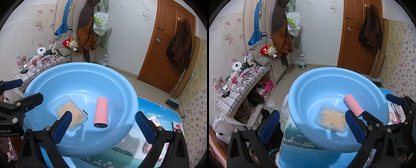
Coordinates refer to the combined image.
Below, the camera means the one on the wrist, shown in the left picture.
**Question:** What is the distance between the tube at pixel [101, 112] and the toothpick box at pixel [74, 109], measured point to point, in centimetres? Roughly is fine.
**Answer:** 7

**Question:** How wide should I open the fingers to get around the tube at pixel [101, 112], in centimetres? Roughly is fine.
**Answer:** 3

